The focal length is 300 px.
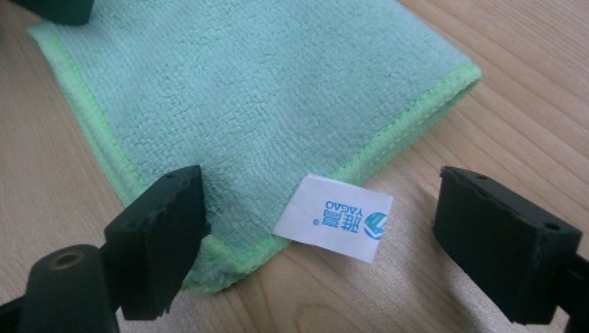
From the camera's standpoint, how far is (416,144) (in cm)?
11.4

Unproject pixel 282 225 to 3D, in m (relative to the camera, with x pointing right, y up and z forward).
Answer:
(-0.003, -0.017, 0.084)

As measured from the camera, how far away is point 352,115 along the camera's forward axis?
0.301ft

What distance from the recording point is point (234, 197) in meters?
0.089

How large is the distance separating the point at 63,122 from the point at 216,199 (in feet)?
0.291

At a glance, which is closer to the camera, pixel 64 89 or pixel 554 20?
pixel 64 89

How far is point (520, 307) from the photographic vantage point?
6.2cm

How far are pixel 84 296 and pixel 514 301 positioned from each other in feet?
0.272

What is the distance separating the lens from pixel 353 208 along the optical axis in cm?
9.1

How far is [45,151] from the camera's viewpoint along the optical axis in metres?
0.122

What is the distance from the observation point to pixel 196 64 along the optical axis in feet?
0.348

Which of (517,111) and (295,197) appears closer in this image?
(295,197)

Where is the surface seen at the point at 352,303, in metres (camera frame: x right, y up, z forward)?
(0.018, -0.043, 0.094)

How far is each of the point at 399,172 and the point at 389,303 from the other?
0.044 metres

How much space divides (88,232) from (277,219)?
2.87 inches

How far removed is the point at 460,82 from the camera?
0.299ft

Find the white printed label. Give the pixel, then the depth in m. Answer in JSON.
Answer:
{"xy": [334, 215], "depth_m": 0.093}

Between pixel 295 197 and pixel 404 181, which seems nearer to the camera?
pixel 295 197
